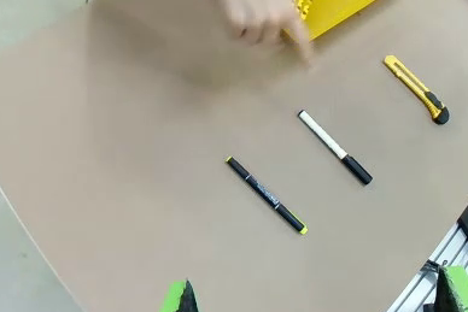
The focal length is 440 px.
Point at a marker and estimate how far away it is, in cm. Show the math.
Pixel: (344, 157)
Endpoints: (299, 112), (369, 182)
Size in the image = √((369 - 299)² + (182 - 112)²) = 99 px
Physical size ≈ 13.7 cm
Distance = focal length × physical size / size in the image = 440 × 13.7 / 99 = 60.9 cm
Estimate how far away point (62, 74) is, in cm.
51.7
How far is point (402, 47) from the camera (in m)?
0.728
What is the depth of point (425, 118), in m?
0.683
